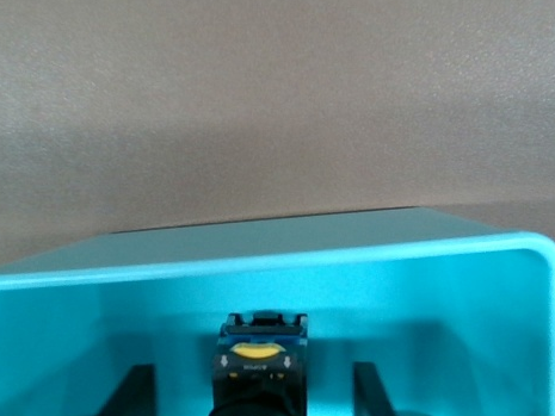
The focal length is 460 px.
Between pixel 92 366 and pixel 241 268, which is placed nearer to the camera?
pixel 241 268

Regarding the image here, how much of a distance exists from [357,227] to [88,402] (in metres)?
0.114

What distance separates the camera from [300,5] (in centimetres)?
15.1

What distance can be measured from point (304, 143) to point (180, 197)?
48mm

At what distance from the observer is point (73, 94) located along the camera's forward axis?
0.527ft

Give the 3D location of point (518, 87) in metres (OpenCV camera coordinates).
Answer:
(0.081, -0.040, 0.152)

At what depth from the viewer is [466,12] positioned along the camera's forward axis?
0.149m

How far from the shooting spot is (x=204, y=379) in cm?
17.7

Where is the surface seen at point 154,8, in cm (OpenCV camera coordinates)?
(-4.1, -6.6, 15.4)

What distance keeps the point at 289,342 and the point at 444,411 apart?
71 millimetres

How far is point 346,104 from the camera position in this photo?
15.6 cm

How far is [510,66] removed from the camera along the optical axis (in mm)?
151

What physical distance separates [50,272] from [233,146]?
0.254ft

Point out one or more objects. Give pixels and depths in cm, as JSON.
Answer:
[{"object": "cyan box", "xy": [436, 299], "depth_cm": 16.3}]

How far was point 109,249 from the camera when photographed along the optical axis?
128 millimetres

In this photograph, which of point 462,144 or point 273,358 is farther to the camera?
point 462,144

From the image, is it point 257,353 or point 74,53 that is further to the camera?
point 74,53

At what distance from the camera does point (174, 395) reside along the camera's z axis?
0.586 feet
